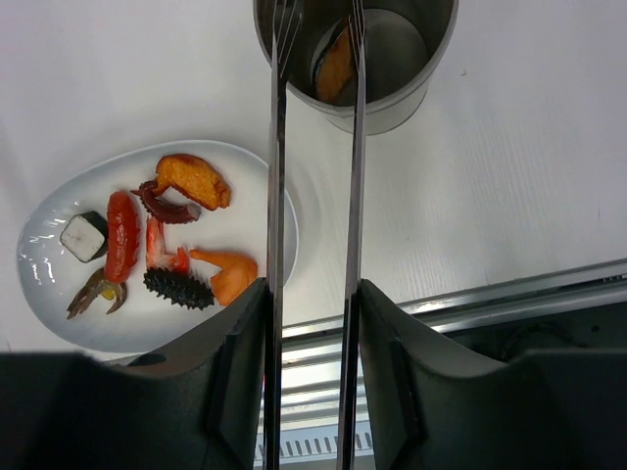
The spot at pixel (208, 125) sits 37.1 cm from the camera.
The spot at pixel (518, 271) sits 34.2 cm from the camera.
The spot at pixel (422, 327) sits 9.6 cm from the camera.
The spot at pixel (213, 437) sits 6.0 cm from the camera.
